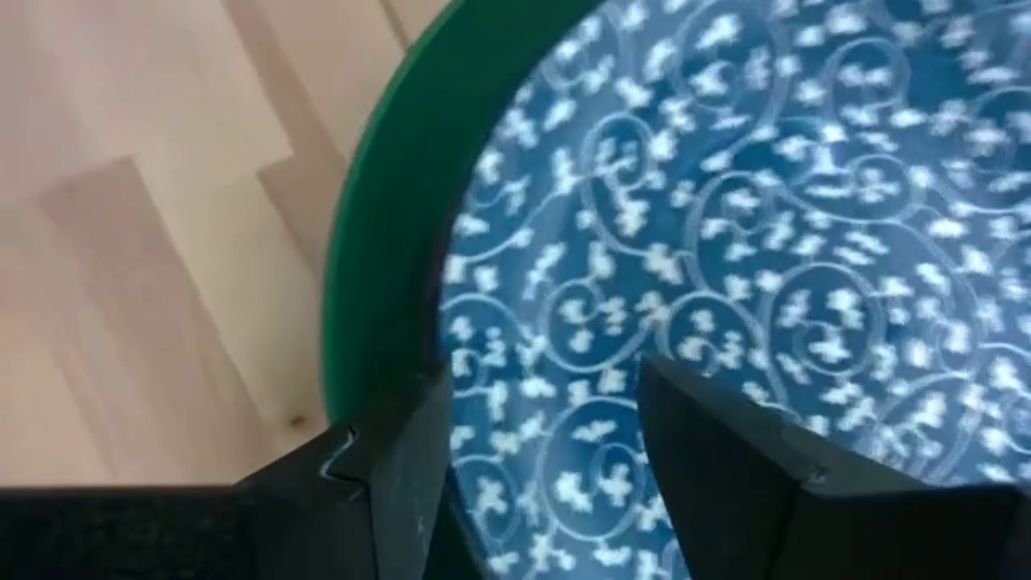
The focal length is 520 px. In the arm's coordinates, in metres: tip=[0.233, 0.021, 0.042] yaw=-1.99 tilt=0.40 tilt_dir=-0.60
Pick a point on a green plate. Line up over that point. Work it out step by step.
Green plate: pixel (379, 211)
Going straight down, the gripper lands at: (549, 364)
Offset right in the picture ~ -0.040 m
Offset up in the picture ~ 0.036 m
Picture right, in the arm's axes = (cos(yaw), sin(yaw)) = (cos(-1.99), sin(-1.99)) = (-0.407, -0.913)
Picture up, in the arm's axes = (-sin(yaw), cos(yaw)) = (0.913, -0.407)
Move = offset right * picture right + offset up * picture up = -0.040 * (-0.407, -0.913) + 0.036 * (0.913, -0.407) = (0.049, 0.022) m
Target = tip + move = (0.233, 0.021) + (0.049, 0.022) = (0.282, 0.043) m
Length of the move = sqrt(0.049**2 + 0.022**2) = 0.054 m
Lined up to begin with (within 0.02 m)? 0.054 >= 0.02, so no
